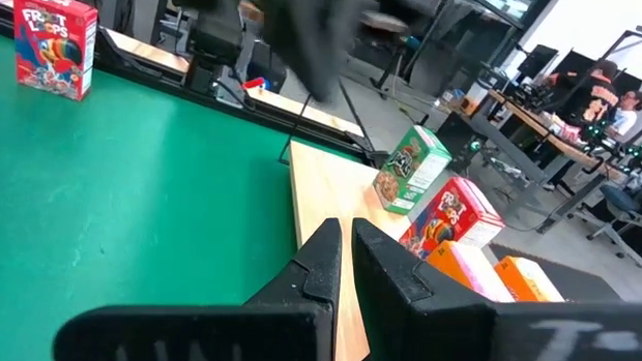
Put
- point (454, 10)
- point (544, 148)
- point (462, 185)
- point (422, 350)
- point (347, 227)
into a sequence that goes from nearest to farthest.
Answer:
point (422, 350) < point (462, 185) < point (347, 227) < point (544, 148) < point (454, 10)

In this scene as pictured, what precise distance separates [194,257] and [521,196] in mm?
3329

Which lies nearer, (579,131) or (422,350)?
(422,350)

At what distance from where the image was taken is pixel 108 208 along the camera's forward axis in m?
0.356

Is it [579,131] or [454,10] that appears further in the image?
[454,10]

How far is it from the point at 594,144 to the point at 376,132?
5.867 ft

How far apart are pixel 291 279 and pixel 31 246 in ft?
1.095

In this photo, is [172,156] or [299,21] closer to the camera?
[299,21]

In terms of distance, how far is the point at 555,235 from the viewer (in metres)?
3.200

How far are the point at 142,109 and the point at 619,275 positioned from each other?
4104 millimetres

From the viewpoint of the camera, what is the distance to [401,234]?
49.5 centimetres

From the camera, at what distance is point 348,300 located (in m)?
0.351

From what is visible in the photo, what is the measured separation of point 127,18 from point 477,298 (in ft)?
6.407

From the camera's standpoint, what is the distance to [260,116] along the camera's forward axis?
2.133 feet

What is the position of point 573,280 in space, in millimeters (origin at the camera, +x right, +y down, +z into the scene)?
(1938, 773, 2580)

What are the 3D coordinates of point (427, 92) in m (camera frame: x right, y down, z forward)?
(1.539, -1.277, 4.899)

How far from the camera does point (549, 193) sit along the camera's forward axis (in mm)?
3462

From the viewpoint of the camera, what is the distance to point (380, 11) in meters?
0.251

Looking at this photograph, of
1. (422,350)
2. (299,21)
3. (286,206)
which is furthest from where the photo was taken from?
(286,206)

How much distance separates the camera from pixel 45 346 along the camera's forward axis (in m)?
0.243

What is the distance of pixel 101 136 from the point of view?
43.7 cm

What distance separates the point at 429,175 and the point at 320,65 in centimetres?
31.2

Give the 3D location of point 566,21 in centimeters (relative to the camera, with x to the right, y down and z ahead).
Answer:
(282.4, -183.0, 383.9)
